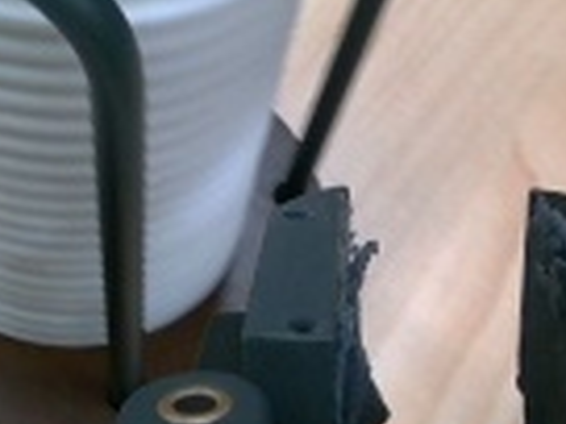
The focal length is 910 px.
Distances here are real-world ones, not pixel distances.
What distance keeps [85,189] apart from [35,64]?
0.098 feet

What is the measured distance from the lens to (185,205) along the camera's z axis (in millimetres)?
164

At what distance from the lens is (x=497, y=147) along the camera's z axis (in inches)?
10.27

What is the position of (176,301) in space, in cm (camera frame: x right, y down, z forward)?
(-2.2, 1.9, 19.4)

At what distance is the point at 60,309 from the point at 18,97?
0.210 ft

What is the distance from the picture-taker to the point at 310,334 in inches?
3.06

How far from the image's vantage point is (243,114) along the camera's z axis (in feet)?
0.507

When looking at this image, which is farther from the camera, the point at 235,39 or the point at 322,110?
the point at 322,110

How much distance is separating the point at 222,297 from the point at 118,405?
0.118ft

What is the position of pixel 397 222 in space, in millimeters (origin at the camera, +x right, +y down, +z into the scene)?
(31, 3, 240)

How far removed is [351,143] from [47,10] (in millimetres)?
163

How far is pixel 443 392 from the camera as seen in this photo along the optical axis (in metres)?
0.215

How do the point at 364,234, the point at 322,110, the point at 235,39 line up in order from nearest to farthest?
the point at 235,39
the point at 322,110
the point at 364,234

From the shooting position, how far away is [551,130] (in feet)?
0.879

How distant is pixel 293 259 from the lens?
0.299 feet

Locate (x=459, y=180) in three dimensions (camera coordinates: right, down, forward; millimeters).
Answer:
(50, -9, 252)

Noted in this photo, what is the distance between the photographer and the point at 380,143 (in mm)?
254

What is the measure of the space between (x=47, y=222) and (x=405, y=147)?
12.6 centimetres

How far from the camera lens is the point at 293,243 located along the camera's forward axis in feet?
0.309

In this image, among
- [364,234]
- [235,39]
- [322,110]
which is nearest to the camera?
[235,39]

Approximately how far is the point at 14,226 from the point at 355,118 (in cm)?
12.4
